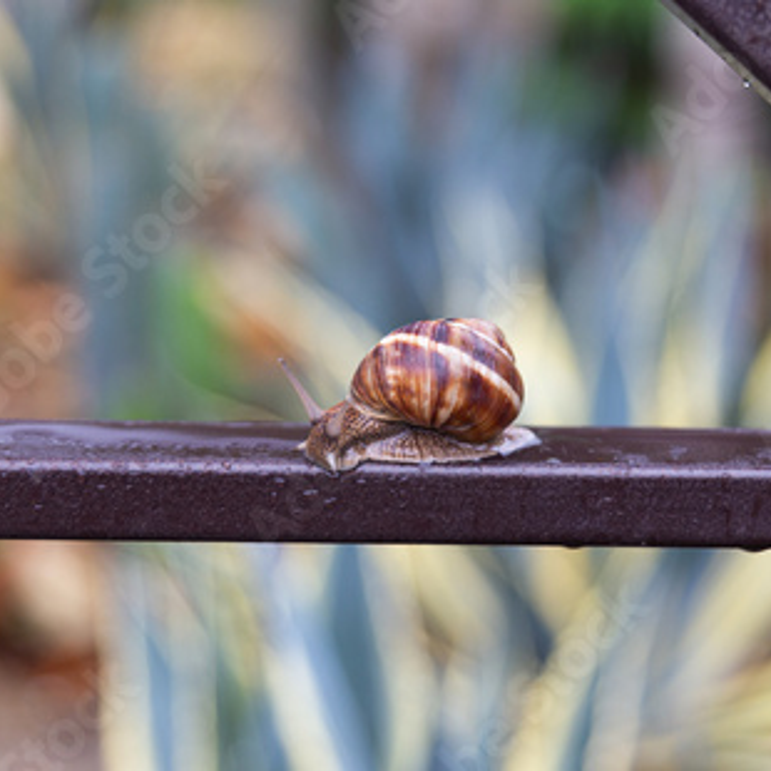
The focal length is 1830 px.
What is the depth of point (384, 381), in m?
0.388
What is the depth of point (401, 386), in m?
0.385
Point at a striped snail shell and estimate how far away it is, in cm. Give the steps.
Location: (424, 399)
Edge pixels: (302, 446), (518, 374)
Size in pixels = √((518 − 302)² + (446 − 374)²) = 228 px
Actual size ≈ 4.7 cm
Depth = focal length × actual size / size in pixels = 1830 × 4.7 / 228 = 37.7 cm
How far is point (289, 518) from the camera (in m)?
0.313
